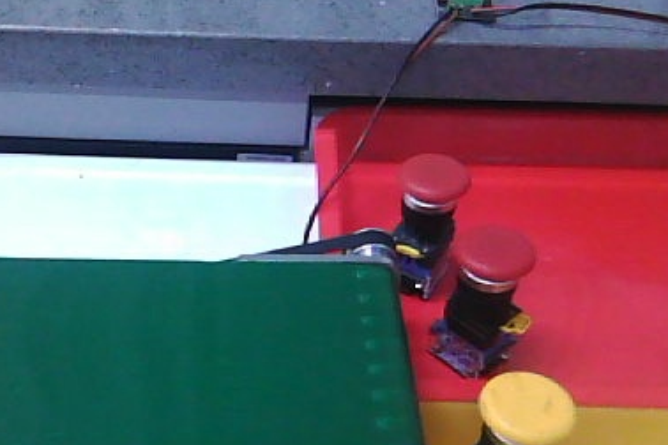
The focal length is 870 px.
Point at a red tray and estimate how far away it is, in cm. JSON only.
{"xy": [660, 216], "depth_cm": 55.3}
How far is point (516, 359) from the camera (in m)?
0.468
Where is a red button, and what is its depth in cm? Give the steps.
Position in the image: (435, 179)
Edges: (402, 179), (469, 179)
Span in pixels = 469 - 402 = 67 px
Physical span ≈ 3.4 cm
Distance = focal length · physical span / span in pixels = 870 · 3.4 / 67 = 44.1 cm
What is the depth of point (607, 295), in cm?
50.1
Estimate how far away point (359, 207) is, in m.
0.565
